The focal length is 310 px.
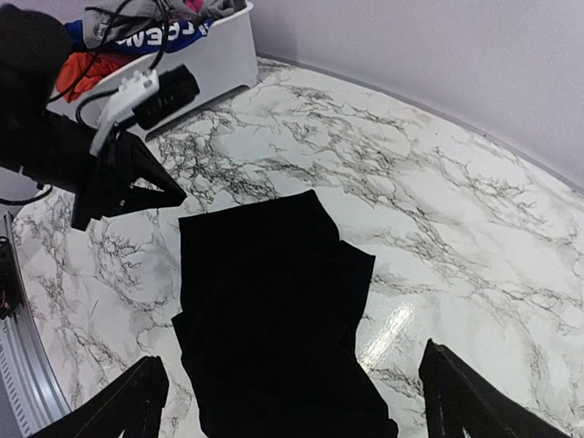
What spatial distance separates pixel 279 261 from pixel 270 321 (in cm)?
7.8

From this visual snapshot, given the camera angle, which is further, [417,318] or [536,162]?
[536,162]

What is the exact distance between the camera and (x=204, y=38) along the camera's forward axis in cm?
45.7

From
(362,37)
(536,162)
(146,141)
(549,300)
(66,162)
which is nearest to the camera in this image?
(66,162)

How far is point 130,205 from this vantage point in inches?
10.34

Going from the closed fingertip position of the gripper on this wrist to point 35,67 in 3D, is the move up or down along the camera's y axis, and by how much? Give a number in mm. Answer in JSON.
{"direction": "up", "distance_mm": 135}

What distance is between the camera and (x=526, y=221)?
332 mm

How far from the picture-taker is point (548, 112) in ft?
1.069

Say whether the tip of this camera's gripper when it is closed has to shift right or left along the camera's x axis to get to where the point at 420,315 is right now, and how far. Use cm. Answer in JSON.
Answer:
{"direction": "right", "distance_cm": 14.4}

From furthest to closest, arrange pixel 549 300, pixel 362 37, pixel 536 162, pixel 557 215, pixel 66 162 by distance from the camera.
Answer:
pixel 362 37
pixel 536 162
pixel 557 215
pixel 549 300
pixel 66 162

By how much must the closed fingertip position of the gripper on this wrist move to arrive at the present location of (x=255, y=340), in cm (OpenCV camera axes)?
(-3.1, 7.3, 20.6)

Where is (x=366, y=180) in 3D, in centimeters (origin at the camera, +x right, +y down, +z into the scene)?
(11.2, -4.9, 41.8)

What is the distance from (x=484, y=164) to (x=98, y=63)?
630 mm

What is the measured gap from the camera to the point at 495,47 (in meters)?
0.329

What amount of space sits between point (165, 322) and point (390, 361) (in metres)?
0.264

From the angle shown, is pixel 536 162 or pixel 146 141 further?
pixel 146 141

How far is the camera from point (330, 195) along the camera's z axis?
41.5cm

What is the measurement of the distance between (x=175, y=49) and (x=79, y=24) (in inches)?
6.87

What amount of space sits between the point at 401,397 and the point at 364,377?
2.21 inches

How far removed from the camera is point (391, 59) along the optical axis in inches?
19.00

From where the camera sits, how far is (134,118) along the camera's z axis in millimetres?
210

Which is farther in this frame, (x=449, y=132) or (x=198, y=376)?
(x=449, y=132)

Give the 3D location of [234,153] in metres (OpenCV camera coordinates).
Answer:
(-0.080, -0.101, 0.497)

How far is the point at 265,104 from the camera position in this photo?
561mm

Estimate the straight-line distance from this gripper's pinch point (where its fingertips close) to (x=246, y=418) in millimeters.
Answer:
206

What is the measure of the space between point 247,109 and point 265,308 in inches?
15.18

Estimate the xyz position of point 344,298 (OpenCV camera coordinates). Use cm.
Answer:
(6.5, 8.9, 32.7)
